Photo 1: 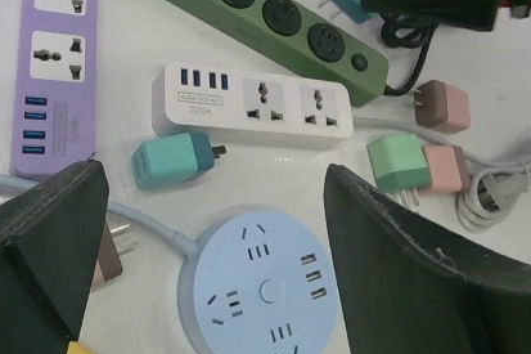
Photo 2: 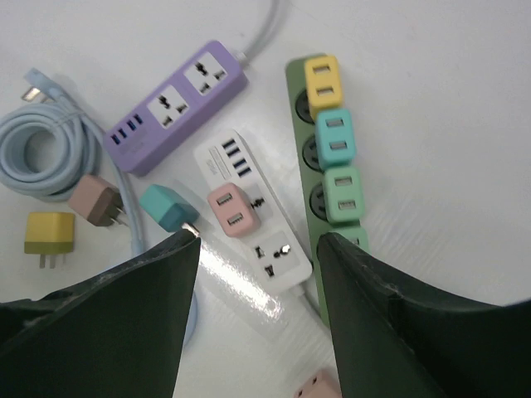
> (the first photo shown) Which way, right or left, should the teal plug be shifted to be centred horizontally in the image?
Right.
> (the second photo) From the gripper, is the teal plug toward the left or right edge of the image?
Left.
